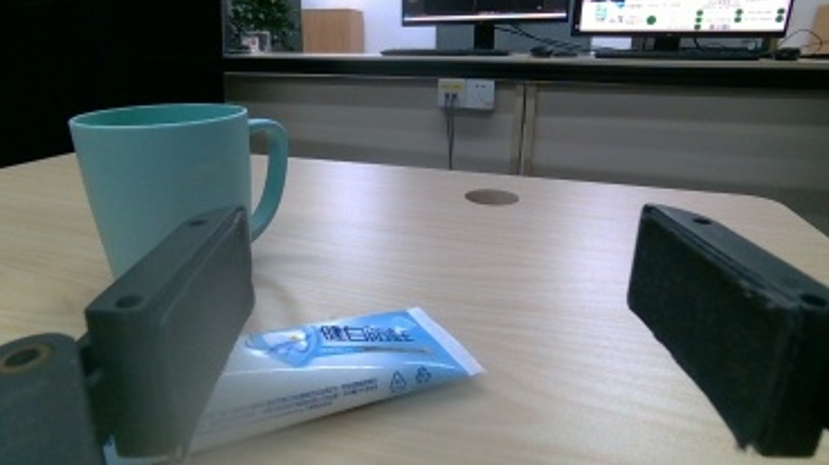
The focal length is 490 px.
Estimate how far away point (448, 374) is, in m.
0.196
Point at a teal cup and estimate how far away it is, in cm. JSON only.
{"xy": [162, 153], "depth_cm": 22.6}
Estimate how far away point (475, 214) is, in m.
0.411
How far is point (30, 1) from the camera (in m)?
1.242
